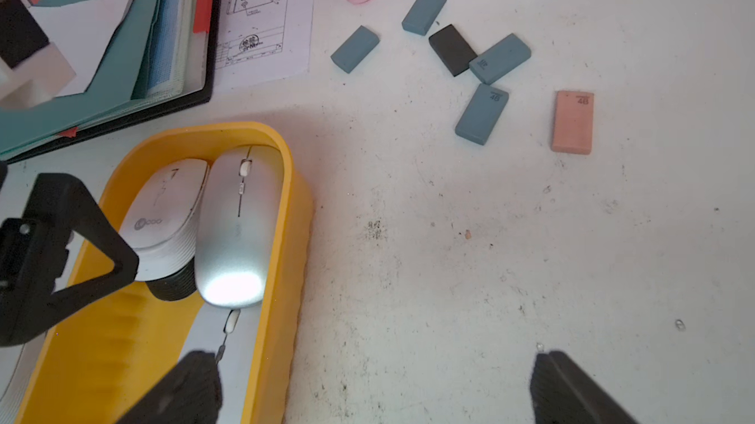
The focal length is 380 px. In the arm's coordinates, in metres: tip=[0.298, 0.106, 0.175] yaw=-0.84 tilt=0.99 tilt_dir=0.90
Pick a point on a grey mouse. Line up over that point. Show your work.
Grey mouse: pixel (241, 194)
Where the gripper would land: (453, 378)
Gap right in the picture ≈ -0.134 m
Gap up in the picture ≈ 0.108 m
Picture right, in the arm's axes = (cos(yaw), sin(yaw)) = (cos(-0.84), sin(-0.84)) = (0.667, -0.745)
Picture up, in the arm's axes = (-sin(yaw), cos(yaw)) = (0.745, 0.667)
Move = gap right × picture right + gap up × picture up = -0.134 × (0.667, -0.745) + 0.108 × (0.745, 0.667) = (-0.009, 0.172) m
Goal = tip + move = (0.298, 0.106) + (-0.009, 0.172) = (0.289, 0.278) m
Distance to move = √((-0.009)² + 0.172²) = 0.172 m
Lined up before the move (within 0.02 m)? 0.172 ≥ 0.02, so no
